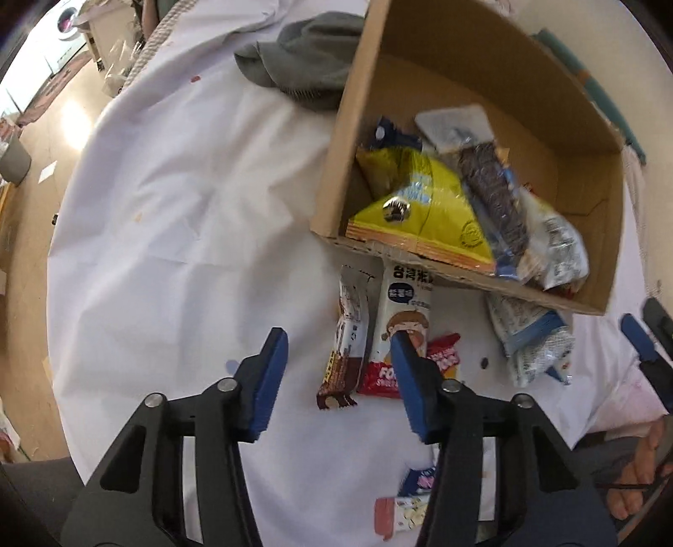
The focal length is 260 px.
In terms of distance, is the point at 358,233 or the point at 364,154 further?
the point at 364,154

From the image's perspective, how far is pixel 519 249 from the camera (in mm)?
160

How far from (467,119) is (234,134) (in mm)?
194

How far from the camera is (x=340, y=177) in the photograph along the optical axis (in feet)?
0.285

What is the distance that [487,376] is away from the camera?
183 millimetres

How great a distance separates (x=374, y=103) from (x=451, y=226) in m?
0.123

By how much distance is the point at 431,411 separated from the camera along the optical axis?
0.215 ft

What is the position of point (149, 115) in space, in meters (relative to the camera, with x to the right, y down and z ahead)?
(-0.177, -0.144, 0.162)

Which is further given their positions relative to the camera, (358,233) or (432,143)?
(432,143)

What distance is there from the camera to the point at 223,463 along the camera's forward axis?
0.044m

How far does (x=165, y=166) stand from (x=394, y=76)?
0.203 meters

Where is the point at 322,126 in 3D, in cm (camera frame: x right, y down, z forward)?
(-1.3, -12.2, 19.7)

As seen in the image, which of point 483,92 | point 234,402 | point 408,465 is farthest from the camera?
point 483,92

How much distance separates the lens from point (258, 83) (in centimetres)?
19.3

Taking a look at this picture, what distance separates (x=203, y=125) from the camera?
6.85 inches

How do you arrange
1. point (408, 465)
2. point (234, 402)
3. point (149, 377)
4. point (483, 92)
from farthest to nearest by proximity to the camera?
1. point (483, 92)
2. point (408, 465)
3. point (149, 377)
4. point (234, 402)

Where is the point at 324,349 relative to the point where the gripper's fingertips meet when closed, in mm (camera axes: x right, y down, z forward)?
(-8, 16, 29)

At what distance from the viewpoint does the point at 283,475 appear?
130mm

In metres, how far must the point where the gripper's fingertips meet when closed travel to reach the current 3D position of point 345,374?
0.030

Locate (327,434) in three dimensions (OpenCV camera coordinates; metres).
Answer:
(-0.007, 0.108, 0.146)

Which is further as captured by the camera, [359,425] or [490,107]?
[490,107]

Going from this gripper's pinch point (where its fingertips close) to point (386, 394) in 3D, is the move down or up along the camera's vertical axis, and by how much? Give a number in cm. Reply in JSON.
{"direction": "down", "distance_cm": 4.5}

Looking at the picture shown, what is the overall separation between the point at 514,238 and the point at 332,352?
0.154 meters

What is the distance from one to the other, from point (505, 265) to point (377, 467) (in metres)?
0.174

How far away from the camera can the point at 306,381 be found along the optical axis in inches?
5.99

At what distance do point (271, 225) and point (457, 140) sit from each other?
152mm

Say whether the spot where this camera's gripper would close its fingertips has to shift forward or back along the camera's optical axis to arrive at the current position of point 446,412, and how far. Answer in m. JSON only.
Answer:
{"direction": "back", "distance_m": 0.066}
